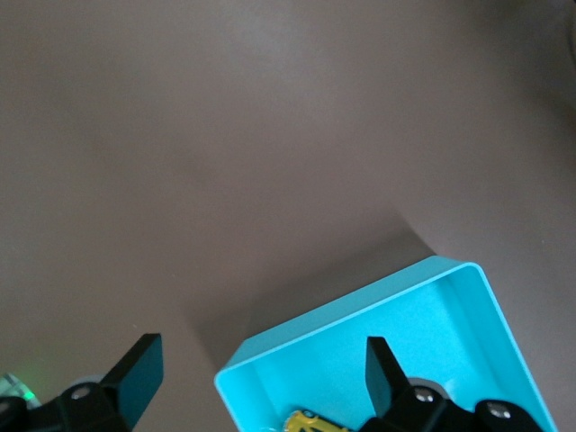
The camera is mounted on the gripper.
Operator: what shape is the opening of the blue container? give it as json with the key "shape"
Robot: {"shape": "rounded rectangle"}
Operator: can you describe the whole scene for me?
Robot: the view looks down on a smooth, brownish-grey surface that is mostly empty. a bright blue bin sits at the lower right, casting a shadow, and part of a yellow toy shows inside it. two black gripper fingers reach in from the bottom edge, one of them over the bin.
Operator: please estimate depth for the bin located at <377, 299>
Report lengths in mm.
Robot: 385
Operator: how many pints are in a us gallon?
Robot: eight pints
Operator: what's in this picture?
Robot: a bright blue plastic bin with a small yellow toy in it sits on a plain brownish-grey surface, with black gripper fingers at the bottom of the view.
